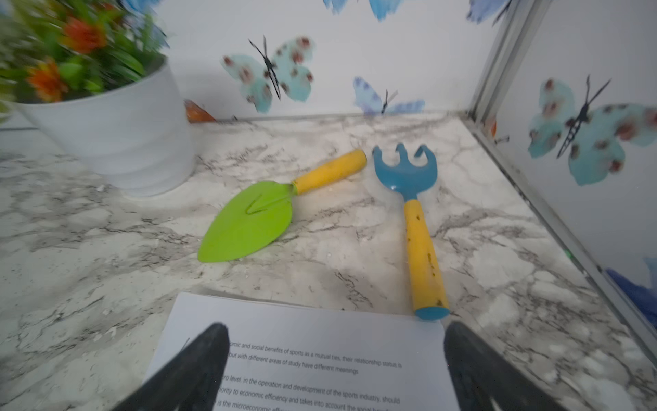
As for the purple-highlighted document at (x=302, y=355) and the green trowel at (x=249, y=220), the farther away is the green trowel.
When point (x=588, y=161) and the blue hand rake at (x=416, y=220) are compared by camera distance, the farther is point (x=588, y=161).
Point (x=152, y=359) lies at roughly 6.6 inches from the camera.
